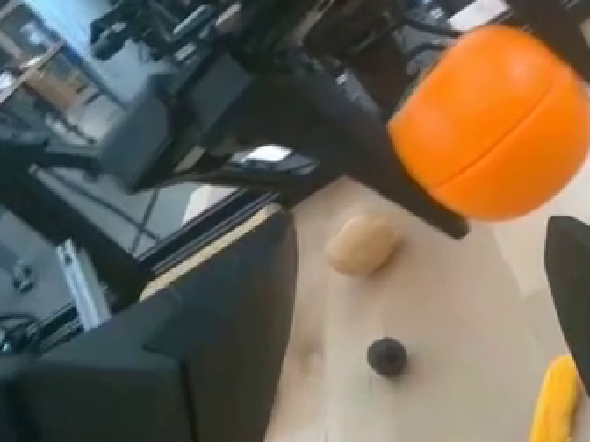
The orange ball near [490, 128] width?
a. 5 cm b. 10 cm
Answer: a. 5 cm
